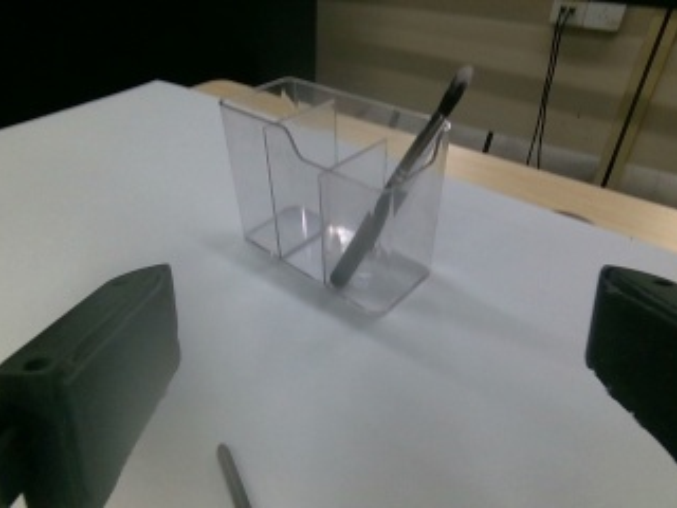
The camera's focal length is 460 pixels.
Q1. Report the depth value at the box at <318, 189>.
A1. About 24.6 cm from the camera.

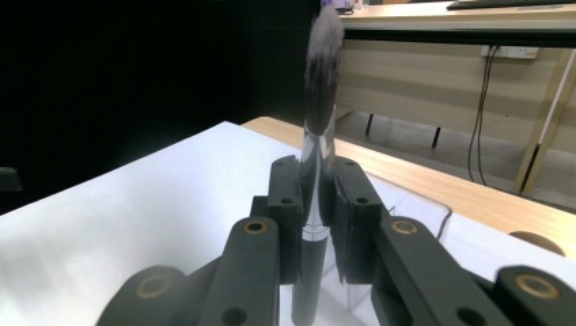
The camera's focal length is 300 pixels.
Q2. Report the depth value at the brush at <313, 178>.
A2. About 8.7 cm from the camera.

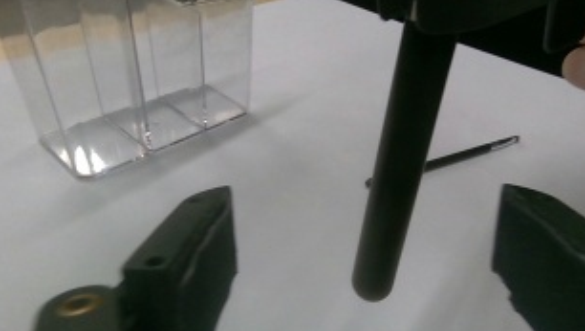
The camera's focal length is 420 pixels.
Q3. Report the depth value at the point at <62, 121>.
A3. About 21.5 cm from the camera.

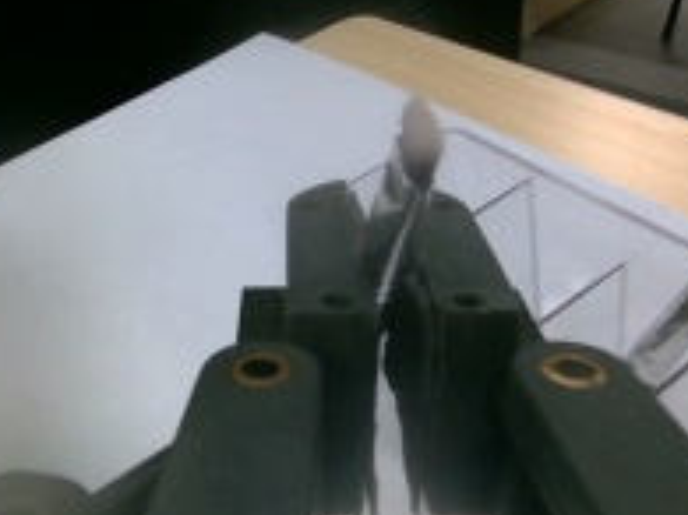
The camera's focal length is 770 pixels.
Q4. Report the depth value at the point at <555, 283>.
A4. About 29.5 cm from the camera.

